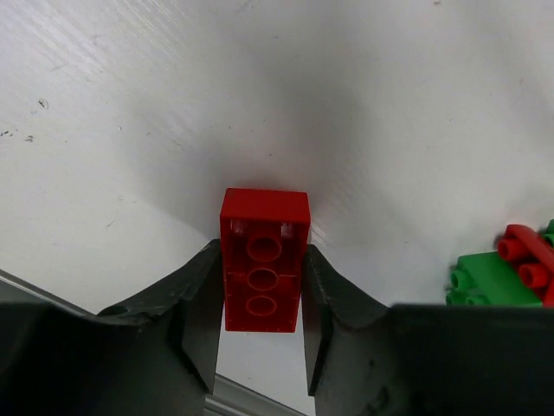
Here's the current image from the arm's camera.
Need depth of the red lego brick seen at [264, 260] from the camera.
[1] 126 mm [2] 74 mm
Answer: [1]
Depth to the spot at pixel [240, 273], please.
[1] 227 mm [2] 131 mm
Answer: [2]
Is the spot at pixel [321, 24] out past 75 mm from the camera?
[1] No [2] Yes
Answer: [2]
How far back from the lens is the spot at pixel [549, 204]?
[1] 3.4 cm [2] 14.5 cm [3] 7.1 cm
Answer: [2]
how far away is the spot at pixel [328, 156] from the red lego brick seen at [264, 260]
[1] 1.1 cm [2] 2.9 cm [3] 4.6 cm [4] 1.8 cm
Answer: [3]
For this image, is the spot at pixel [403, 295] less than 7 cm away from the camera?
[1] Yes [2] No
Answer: [2]
